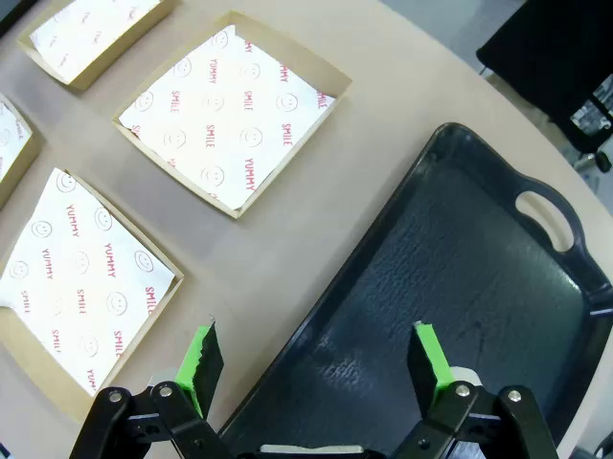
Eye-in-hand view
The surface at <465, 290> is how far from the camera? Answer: around 26.3 centimeters
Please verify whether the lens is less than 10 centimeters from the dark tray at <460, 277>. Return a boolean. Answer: false
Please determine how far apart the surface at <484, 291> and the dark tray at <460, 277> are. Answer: around 2.7 centimeters
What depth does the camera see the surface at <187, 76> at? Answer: around 25.3 centimeters
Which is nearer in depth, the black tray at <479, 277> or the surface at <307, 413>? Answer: the surface at <307, 413>
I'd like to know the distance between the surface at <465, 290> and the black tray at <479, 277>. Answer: around 1.8 centimeters
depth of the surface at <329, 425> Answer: around 23.2 centimeters
